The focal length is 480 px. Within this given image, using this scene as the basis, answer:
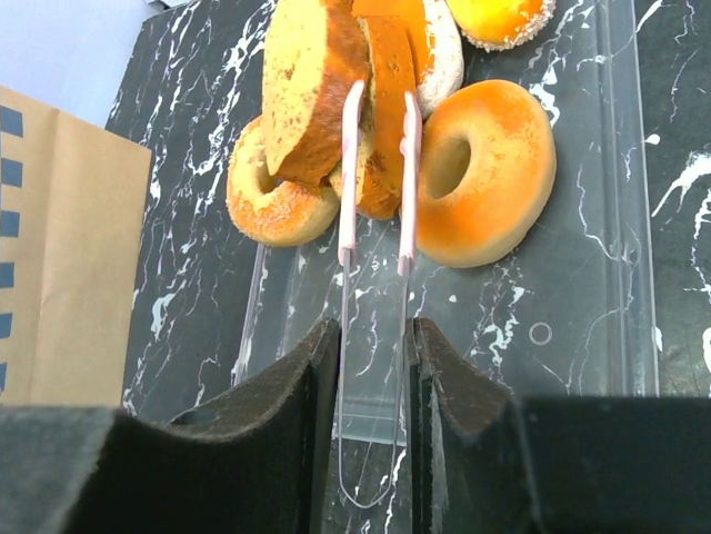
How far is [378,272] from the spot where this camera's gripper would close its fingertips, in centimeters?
15.0

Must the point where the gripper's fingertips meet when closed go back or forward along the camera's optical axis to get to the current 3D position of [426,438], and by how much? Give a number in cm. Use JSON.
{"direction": "back", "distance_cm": 6.7}

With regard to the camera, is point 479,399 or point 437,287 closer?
point 479,399

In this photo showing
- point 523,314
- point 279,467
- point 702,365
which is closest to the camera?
point 279,467

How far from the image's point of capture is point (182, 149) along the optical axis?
1.622 feet

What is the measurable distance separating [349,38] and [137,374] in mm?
339

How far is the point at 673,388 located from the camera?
186mm

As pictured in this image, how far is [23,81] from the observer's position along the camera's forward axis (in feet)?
1.953

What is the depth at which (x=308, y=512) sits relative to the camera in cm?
9.4

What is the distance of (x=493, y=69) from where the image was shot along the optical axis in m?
0.285

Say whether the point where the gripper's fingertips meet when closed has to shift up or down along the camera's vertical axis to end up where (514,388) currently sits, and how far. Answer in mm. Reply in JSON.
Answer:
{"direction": "down", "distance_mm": 40}

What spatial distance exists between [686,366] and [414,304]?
13.7cm

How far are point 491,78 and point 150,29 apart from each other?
520 millimetres

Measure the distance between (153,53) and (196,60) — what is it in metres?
0.108

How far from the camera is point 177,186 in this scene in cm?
48.0

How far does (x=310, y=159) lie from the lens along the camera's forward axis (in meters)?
0.258

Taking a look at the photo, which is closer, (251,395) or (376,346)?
(251,395)

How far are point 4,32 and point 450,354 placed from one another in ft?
2.248

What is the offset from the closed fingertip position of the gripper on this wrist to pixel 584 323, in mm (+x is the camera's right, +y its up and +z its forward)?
(101, -7, 65)

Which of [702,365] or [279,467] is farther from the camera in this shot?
[702,365]

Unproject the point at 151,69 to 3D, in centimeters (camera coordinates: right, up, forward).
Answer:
(-24.1, 23.4, 59.5)

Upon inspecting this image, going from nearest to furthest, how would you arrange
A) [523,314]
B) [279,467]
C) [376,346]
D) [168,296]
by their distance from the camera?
[279,467] < [523,314] < [376,346] < [168,296]

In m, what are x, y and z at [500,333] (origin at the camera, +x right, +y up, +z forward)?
(0.074, -0.034, 0.239)

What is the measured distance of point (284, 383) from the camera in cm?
9.2

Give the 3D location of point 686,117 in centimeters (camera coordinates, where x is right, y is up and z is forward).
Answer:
(15.4, 7.0, 21.0)

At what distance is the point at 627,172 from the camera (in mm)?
220
